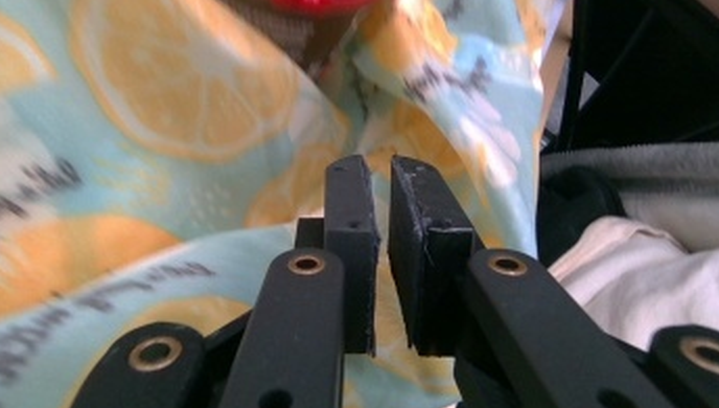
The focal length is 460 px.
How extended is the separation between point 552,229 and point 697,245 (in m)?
0.095

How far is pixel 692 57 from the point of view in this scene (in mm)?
328

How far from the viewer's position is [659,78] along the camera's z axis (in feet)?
1.139

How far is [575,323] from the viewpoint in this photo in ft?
0.205

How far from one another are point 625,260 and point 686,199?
0.219 ft

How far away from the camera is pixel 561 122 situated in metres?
0.385

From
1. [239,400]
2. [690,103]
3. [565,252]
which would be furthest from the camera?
[690,103]

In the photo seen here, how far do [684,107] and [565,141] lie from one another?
0.276 ft

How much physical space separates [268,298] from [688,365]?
0.056 meters

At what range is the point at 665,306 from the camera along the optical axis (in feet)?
0.859

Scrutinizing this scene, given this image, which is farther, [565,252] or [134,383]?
[565,252]

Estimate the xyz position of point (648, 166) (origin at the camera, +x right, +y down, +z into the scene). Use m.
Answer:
(0.206, -0.027, 0.334)

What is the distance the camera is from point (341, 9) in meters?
0.109

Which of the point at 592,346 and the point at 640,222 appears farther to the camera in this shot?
the point at 640,222

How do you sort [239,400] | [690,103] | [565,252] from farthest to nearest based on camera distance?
[690,103]
[565,252]
[239,400]

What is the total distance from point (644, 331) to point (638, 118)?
0.193 meters

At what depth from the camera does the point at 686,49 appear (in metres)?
0.327

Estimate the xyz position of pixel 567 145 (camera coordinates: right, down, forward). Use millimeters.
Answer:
(180, -51, 402)

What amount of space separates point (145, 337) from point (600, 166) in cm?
37.5

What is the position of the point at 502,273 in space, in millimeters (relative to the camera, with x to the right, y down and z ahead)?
(22, 11, 73)

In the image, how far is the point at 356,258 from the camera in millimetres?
81

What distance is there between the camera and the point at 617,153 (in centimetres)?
35.3

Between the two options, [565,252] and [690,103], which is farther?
[690,103]
